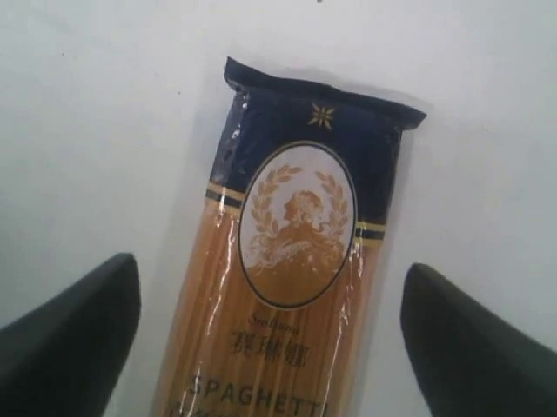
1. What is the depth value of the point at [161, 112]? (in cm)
22.5 cm
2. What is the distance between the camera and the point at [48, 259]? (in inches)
8.3 in
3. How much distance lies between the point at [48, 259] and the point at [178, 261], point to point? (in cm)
6.3 cm
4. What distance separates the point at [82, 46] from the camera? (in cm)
22.9 cm
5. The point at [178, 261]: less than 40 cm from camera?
yes
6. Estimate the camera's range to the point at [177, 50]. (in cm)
23.1 cm
